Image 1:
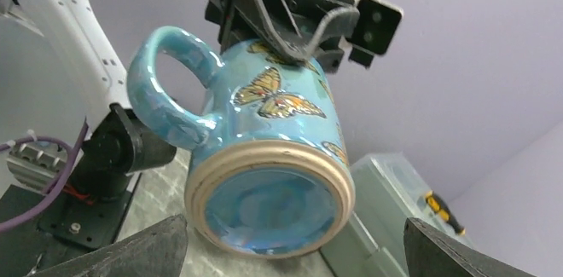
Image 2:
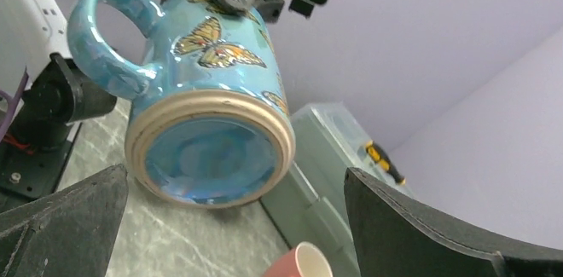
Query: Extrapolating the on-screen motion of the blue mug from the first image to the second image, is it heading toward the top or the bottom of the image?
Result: the top
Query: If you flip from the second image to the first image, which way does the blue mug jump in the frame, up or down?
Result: down
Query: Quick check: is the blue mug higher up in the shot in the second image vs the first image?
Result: yes
